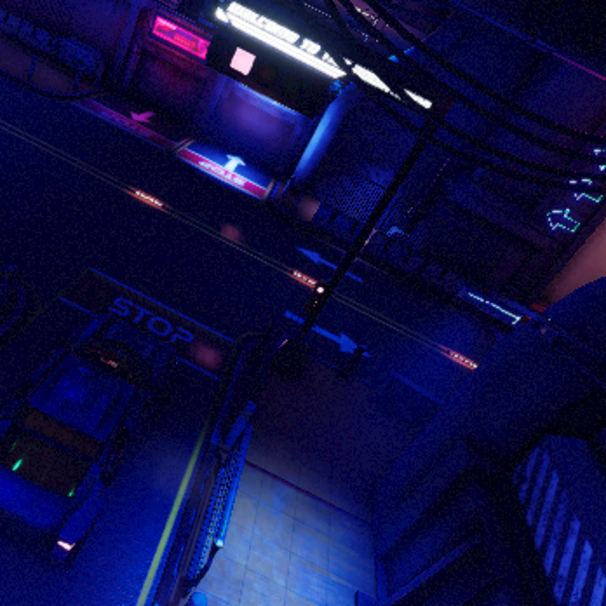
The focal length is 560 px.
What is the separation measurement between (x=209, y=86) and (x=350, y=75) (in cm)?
2127

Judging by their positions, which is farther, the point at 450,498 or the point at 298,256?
the point at 298,256

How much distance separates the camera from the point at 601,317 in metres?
8.90

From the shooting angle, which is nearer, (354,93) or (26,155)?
(26,155)

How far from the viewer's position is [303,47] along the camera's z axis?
11.1 meters

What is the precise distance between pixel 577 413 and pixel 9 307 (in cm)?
1050

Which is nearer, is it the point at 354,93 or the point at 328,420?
the point at 328,420

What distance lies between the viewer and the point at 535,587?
7.65m

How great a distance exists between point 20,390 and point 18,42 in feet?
85.8

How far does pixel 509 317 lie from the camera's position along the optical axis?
6544mm

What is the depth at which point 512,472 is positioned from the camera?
9.32 meters

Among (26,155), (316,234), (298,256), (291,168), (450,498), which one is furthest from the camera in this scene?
(291,168)

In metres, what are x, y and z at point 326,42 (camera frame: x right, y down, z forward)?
(0.31, -4.09, 8.73)

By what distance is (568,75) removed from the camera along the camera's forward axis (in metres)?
22.2

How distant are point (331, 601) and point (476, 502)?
2.80m

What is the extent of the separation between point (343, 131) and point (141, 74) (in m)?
11.3

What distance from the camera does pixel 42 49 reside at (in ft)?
88.4

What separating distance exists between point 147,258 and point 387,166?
15.5 metres

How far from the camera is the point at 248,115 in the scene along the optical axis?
29093mm

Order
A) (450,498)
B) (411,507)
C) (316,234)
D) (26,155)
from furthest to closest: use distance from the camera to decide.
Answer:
(316,234) → (26,155) → (411,507) → (450,498)

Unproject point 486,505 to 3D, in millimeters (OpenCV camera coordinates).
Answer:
(2621, 2976, 8846)

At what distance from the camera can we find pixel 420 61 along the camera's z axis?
82.2 ft

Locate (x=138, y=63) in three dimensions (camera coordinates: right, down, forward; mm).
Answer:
(-8794, -12720, 28118)
